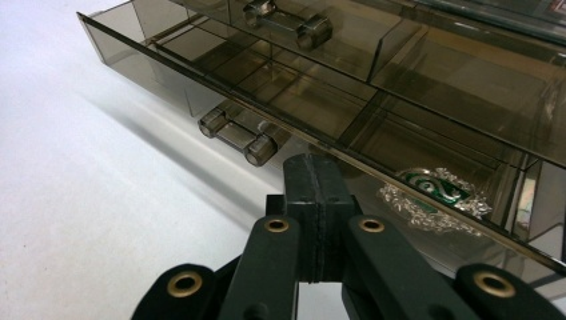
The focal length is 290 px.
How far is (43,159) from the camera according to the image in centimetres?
17.4

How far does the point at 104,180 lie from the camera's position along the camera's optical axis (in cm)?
16.6

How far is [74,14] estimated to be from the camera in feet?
0.940

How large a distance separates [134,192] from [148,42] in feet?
0.321

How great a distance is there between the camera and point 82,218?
15.1cm

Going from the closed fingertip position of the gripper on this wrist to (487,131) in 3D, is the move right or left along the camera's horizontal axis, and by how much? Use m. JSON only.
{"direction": "right", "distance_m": 0.054}

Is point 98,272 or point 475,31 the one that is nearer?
point 475,31

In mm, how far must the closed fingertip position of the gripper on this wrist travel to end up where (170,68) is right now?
71

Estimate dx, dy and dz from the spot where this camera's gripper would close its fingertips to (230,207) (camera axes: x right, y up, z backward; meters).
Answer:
(-0.037, -0.019, -0.045)

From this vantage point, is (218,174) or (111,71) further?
(111,71)

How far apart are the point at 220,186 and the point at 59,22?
0.843 ft

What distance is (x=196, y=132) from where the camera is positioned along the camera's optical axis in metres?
0.190

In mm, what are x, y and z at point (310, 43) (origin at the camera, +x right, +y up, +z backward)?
(10, 42, -106)

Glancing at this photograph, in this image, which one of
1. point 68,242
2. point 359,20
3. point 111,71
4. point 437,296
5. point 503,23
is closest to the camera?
point 437,296

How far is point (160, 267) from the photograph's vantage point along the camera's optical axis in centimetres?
13.7

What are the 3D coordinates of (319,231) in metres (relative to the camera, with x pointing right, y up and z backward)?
(0.009, -0.017, -0.070)

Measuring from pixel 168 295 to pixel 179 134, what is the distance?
15.2cm

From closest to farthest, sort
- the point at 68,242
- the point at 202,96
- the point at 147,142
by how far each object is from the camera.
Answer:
the point at 202,96
the point at 68,242
the point at 147,142

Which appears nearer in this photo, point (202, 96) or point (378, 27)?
point (378, 27)

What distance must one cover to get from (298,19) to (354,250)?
0.087 m

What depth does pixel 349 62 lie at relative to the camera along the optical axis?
4.30 inches

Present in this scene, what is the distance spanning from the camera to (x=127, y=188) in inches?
6.41

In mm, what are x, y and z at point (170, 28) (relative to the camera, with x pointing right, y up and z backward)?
(-73, 86, -189)

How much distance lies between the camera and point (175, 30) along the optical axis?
7.50 inches

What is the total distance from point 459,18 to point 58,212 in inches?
7.70

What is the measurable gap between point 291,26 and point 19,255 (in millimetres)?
164

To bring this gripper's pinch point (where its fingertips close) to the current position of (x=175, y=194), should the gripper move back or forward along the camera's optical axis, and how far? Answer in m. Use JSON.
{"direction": "forward", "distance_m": 0.049}
